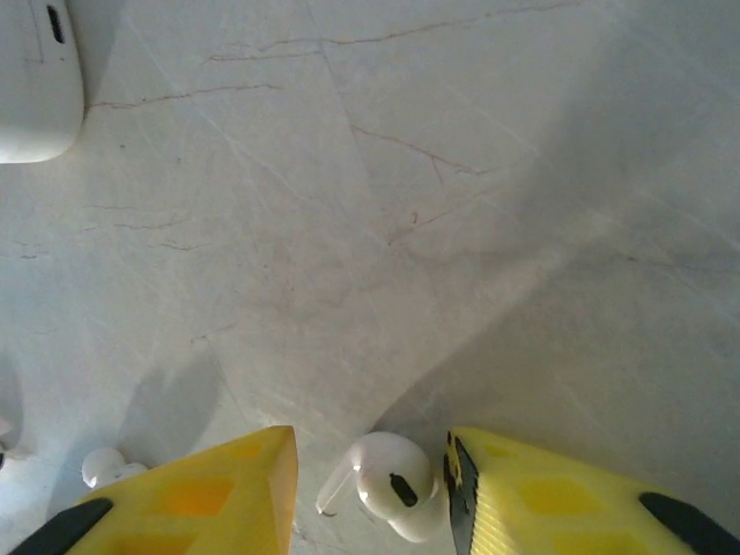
Prompt: Hit the white case @ 42,97 sideways toward the nearest side edge of the frame. Which way is that, left or right?
A. right
B. left
Response: B

Prompt: Would swinging the camera right bring the white case @ 42,97 closer to the middle of the image?
A. no
B. yes
Response: A

